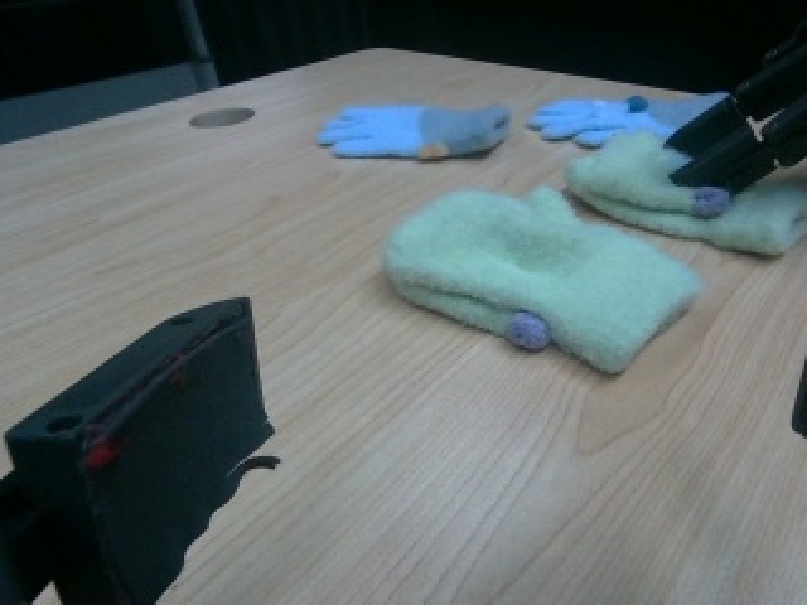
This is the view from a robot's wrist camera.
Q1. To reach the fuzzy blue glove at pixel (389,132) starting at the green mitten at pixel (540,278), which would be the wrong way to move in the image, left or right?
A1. Right

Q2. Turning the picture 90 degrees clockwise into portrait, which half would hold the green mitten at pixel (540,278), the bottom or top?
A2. Bottom

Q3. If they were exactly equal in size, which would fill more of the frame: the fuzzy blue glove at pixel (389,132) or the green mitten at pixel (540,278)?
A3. The green mitten

